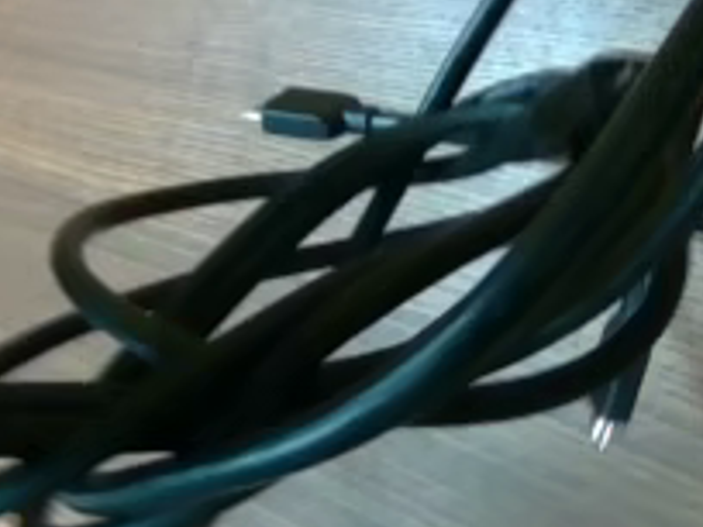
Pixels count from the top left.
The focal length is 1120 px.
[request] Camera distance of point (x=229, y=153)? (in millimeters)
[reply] 406
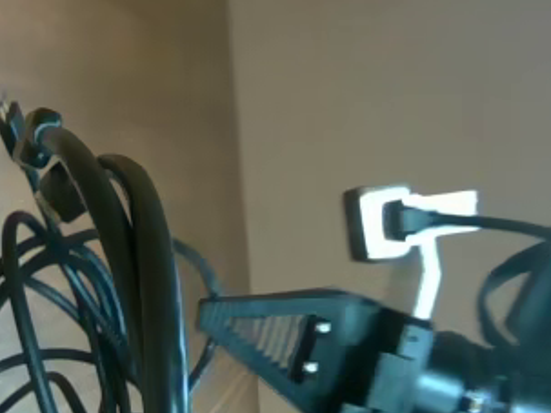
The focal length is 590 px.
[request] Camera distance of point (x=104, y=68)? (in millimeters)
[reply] 538
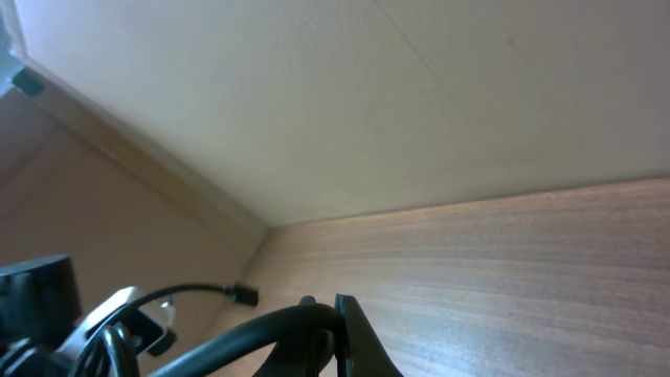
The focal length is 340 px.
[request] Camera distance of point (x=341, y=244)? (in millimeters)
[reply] 694
